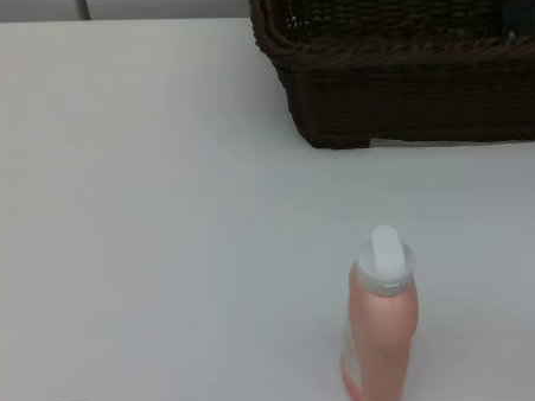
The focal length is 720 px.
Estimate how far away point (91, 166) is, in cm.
52.0
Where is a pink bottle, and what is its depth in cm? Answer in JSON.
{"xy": [382, 339], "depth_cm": 34.4}
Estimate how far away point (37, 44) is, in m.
0.608
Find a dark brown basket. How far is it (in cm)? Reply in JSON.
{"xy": [454, 102], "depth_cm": 49.7}
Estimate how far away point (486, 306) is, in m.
0.452
